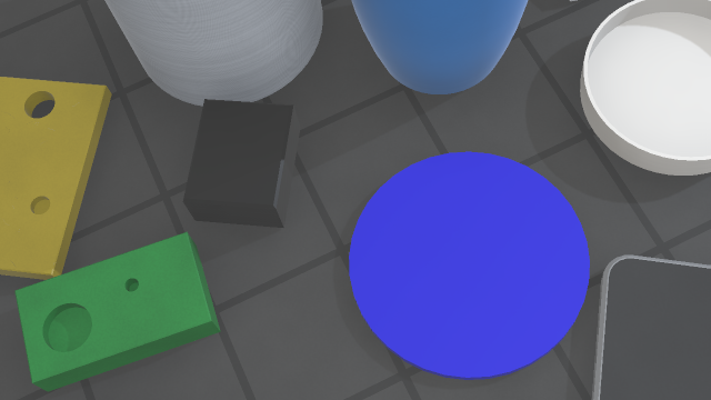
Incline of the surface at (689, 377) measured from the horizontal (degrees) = 0
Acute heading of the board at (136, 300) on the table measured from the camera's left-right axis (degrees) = 18
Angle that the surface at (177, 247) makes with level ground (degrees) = 0
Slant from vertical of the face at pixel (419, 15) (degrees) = 2
